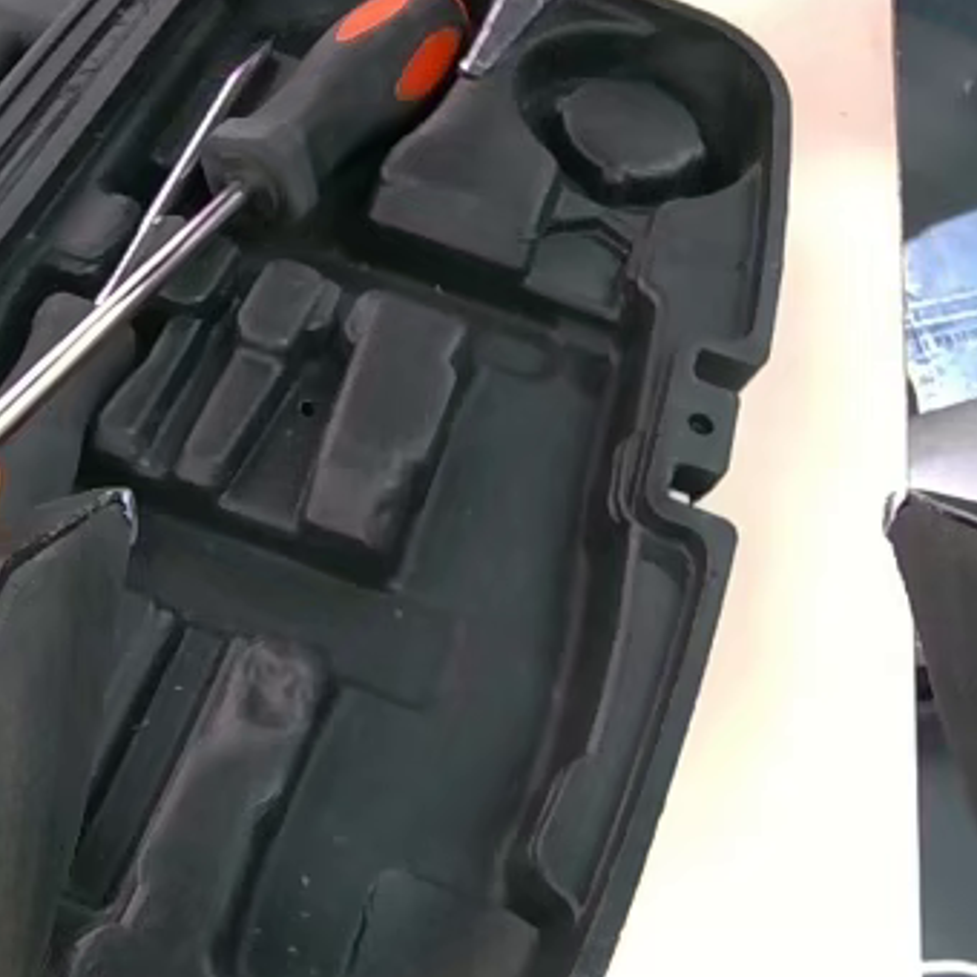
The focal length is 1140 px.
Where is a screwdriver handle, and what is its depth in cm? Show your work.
Pixel: (377, 67)
Endpoints: (305, 58), (379, 142)
Size in the image = sqrt((379 - 305)^2 + (142 - 58)^2) = 112 px
Real size: about 2.4 cm
Depth = focal length * real size / size in the image = 1140 * 2.4 / 112 = 24.4 cm
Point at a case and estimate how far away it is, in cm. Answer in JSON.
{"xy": [415, 426], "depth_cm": 19.4}
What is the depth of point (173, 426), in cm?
19.5
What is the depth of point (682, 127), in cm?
25.6
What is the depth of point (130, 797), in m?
0.163
